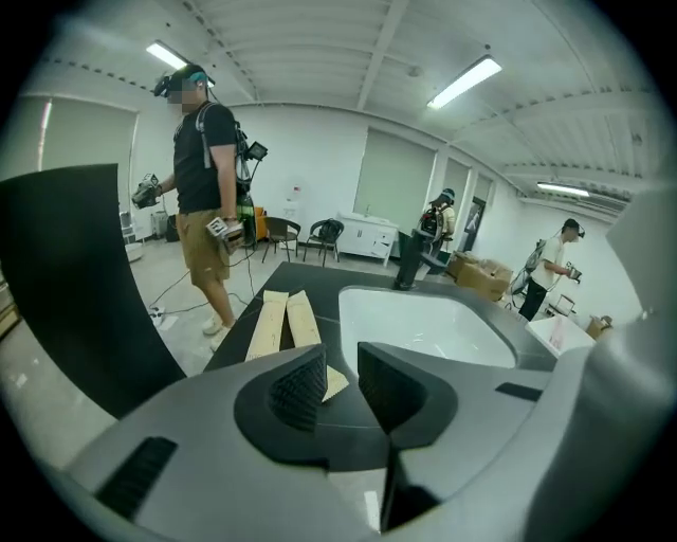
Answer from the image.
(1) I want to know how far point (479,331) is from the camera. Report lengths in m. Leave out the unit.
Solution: 0.362
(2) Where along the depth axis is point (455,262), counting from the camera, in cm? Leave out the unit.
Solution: 295.5
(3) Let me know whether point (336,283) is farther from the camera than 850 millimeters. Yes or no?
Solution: no
